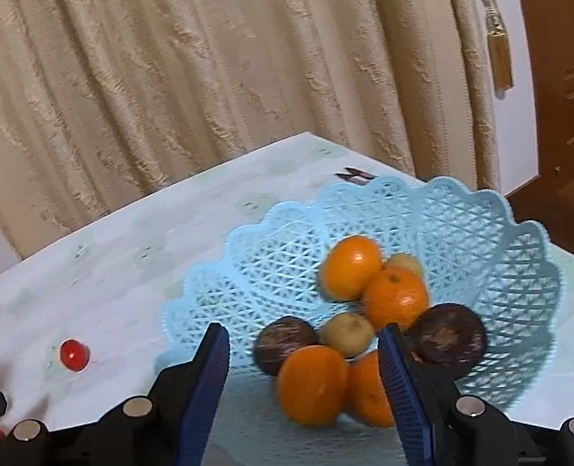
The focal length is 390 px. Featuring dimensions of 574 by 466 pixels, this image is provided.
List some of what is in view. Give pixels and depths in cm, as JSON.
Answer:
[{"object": "blue basket", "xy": [513, 252], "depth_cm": 19.0}, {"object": "oranges", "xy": [396, 295], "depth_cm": 20.2}]

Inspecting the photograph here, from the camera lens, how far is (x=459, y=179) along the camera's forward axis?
3.017 ft

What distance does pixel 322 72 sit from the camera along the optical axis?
752 mm

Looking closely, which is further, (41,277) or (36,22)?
(36,22)

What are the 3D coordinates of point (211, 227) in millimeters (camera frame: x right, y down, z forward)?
(-84, -7, 427)

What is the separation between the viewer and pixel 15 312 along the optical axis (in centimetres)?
41.8

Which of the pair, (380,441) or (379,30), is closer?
(380,441)

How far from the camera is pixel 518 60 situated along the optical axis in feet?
3.454

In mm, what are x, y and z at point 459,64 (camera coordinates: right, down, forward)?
(406, -402, 792)

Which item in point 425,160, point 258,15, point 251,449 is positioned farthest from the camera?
point 425,160

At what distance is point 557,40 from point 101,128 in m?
1.560

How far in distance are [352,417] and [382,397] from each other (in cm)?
3.3

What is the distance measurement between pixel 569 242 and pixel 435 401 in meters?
1.503

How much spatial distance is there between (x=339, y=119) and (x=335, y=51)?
0.151 meters

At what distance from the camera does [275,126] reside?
2.778 ft

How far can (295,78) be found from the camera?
2.573 feet

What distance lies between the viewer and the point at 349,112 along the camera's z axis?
83.3 cm

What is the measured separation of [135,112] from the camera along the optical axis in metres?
0.633
